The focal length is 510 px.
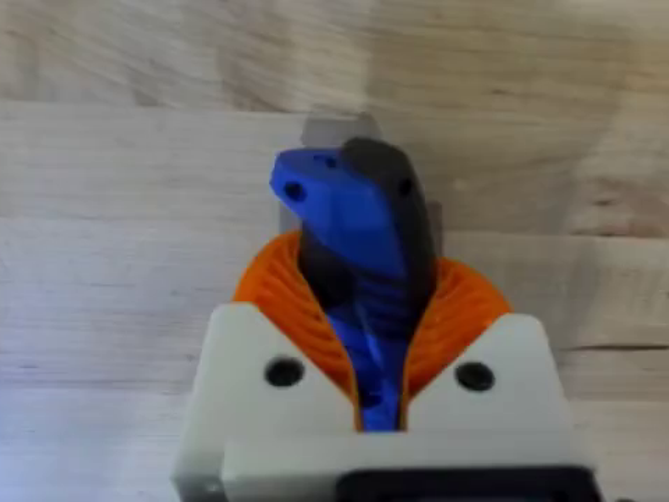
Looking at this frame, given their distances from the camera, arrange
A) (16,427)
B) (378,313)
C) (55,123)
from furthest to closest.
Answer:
(16,427) → (55,123) → (378,313)

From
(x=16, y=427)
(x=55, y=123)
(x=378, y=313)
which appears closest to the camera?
(x=378, y=313)

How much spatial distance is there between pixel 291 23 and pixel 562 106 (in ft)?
0.340

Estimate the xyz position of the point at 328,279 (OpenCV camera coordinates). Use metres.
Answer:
(-0.002, 0.010, 0.172)

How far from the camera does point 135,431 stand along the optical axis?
0.260 meters

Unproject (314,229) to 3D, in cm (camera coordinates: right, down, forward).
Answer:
(-0.6, -0.7, 16.6)

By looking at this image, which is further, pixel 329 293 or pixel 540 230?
pixel 540 230

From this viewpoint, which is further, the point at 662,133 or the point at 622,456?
the point at 622,456

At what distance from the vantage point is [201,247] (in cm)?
21.5

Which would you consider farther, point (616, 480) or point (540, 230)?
point (616, 480)

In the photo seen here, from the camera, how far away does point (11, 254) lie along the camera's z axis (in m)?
0.217

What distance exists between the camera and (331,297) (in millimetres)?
174

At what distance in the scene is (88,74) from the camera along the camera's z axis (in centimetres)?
18.5

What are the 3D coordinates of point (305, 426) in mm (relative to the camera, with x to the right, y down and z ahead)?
(-7, 42, 123)

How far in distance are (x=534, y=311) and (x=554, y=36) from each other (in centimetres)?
11.6

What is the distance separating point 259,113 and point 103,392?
15.5 cm

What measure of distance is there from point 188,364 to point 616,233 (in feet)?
0.652

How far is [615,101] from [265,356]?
15.7 centimetres

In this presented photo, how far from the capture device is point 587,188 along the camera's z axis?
0.200m

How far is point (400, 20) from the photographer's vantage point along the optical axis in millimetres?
175

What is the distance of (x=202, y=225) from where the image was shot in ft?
0.689

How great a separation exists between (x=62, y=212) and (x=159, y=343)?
0.070 meters

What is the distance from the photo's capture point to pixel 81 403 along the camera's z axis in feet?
0.829
